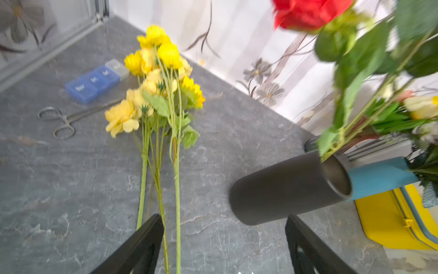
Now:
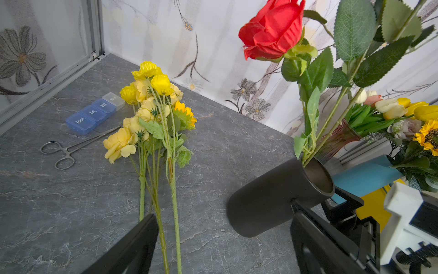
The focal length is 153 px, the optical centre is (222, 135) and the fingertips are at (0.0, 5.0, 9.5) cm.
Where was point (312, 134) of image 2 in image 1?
[342, 129]
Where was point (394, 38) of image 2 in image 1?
out of view
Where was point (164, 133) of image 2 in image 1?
[170, 111]
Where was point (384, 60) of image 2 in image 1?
out of view
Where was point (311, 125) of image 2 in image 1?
[344, 119]
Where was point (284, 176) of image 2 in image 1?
[298, 171]
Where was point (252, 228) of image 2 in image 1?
[254, 217]
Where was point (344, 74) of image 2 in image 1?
[392, 59]
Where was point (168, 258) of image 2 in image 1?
[167, 238]
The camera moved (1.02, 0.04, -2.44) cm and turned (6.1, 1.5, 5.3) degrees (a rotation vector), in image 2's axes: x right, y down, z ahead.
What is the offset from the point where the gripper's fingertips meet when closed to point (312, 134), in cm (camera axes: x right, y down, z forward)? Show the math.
In image 1: (342, 129)
Lens distortion: small
Corrected for the turn = (342, 129) rotated by (-6.1, -1.5, -5.3) degrees = (335, 135)
Disparity in x = 335 − 312 = 23 px
Pixels from centre = 335 − 222 = 113 px
Depth = (focal length × move right − pixels from centre × move ahead) ÷ disparity = (153 × 1.02 − 113 × (-2.44)) ÷ 23 = (156.06 − (-275.72)) ÷ 23 = 431.78 ÷ 23 = 18.8 cm
Right of the camera = (x − centre x) × depth ÷ focal length = (312 − 222) × 18.8 ÷ 153 = 11.1 cm
Down from the camera = (y − centre y) × depth ÷ focal length = (134 − 135) × 18.8 ÷ 153 = -0.1 cm
Offset = (right, down, depth) − fingertips = (11.1, -0.1, 18.8) − (0.0, 5.0, 9.5) = (11.1, -5.1, 9.3) cm
Between the fingers? no
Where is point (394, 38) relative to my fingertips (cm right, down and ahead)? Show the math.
In image 1: out of view, so can't triangulate
Estimated depth ≈ 16.3 cm
Right of the camera ≈ 18.4 cm
Down from the camera ≈ -9.7 cm
Offset = (right, down, depth) − fingertips = (18.4, -9.7, 16.3) − (0.0, 5.0, 9.5) = (18.4, -14.7, 6.8) cm
Between the fingers? no
